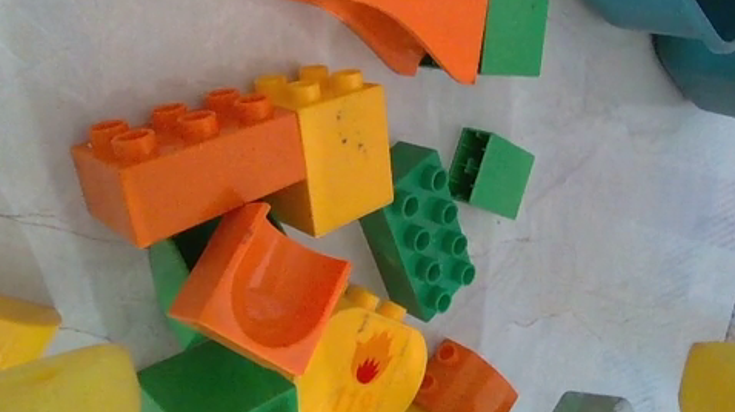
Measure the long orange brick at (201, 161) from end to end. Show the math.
True size ≈ 5.5 cm
Edge pixels: (85, 196), (299, 133)
Size in the image = √((299 − 85)² + (196 − 133)²) = 223 px
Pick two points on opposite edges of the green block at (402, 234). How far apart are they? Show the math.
True size ≈ 3.4 cm
Edge pixels: (370, 244), (456, 218)
Size in the image = √((456 − 370)² + (244 − 218)²) = 90 px
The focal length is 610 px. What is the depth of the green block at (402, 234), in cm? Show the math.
Depth = focal length × true size ÷ size in the image = 610 × 3.4 ÷ 90 = 23.0 cm
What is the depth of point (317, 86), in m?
0.168
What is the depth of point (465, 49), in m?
0.204
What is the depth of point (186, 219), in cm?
14.2
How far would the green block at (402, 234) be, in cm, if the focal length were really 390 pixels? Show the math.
Depth = focal length × true size ÷ size in the image = 390 × 3.4 ÷ 90 = 14.7 cm
